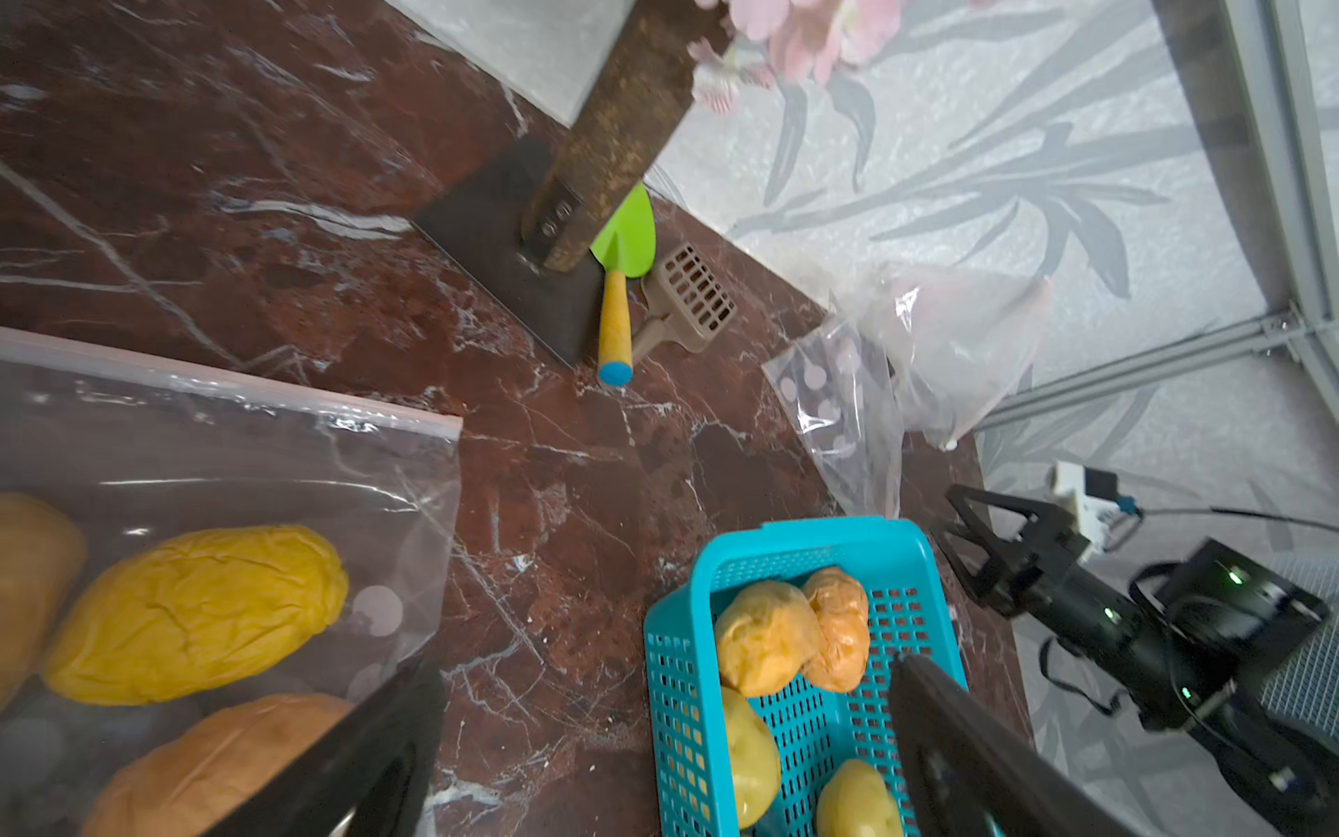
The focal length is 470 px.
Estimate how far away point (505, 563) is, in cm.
29.1
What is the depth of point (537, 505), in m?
0.314
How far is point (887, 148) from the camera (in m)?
0.465
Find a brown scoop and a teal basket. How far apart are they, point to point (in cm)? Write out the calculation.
Brown scoop: at (690, 303), depth ≈ 42.9 cm
Teal basket: at (825, 727), depth ≈ 40.3 cm
Offset in the image plane ≈ 36.6 cm
Depth offset = 42.9 − 40.3 = 2.6 cm
Straight-line distance = √(offset in the image plane² + depth offset²) = √(36.6² + 2.6²) = 36.7 cm
